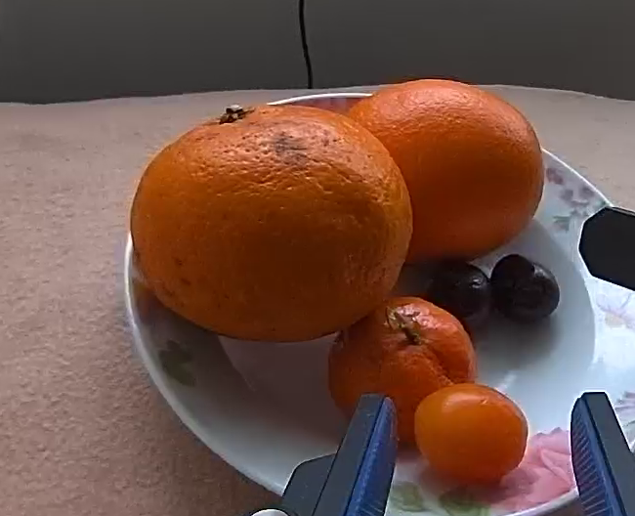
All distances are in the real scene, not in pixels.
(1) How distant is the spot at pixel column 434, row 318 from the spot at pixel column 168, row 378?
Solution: approximately 2.8 inches
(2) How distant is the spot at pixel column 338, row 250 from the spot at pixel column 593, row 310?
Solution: approximately 4.3 inches
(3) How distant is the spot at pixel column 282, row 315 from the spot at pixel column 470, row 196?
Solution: approximately 3.1 inches
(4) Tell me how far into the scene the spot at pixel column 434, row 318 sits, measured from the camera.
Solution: approximately 6.2 inches
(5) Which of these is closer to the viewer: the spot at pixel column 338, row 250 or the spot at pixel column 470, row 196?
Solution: the spot at pixel column 338, row 250
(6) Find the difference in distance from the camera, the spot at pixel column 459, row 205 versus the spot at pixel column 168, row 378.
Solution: approximately 1.5 inches
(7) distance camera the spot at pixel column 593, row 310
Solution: approximately 7.5 inches
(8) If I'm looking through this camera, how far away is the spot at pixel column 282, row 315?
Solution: approximately 5.3 inches
